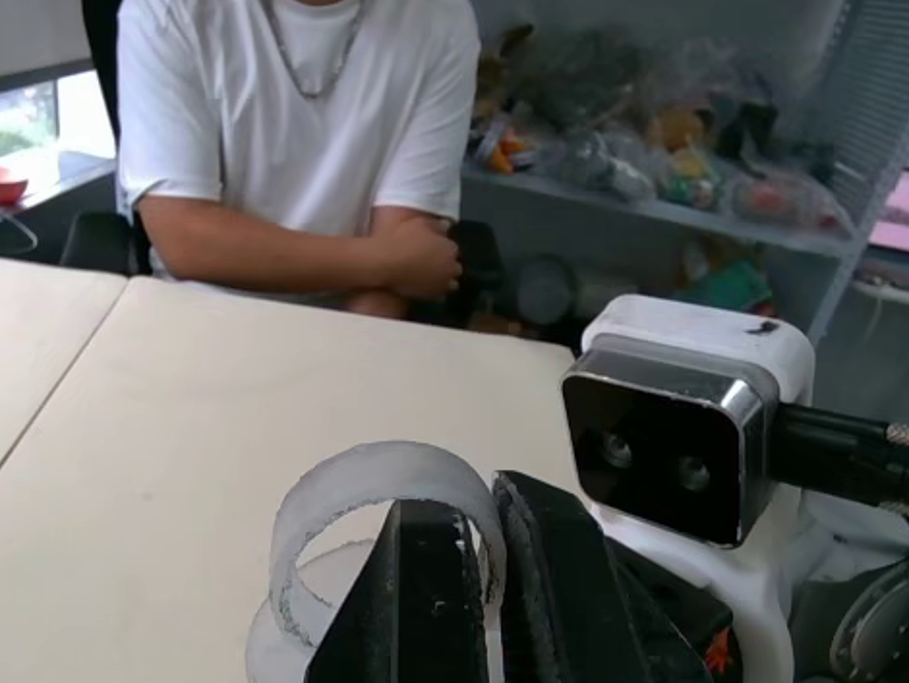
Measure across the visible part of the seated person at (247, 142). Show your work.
Real span: about 39.0 cm
Edge pixels: (118, 141), (465, 146)
Apparent span = sqrt((465 - 118)^2 + (146 - 141)^2) = 347 px
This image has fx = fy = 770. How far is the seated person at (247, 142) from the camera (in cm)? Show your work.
Depth = focal length * real span / apparent span = 770 * 39.0 / 347 = 86.5 cm
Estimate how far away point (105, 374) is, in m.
0.50
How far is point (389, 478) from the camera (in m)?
0.09
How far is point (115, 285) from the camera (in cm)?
62.9
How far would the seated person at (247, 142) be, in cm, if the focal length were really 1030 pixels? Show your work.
Depth = focal length * real span / apparent span = 1030 * 39.0 / 347 = 115.8 cm
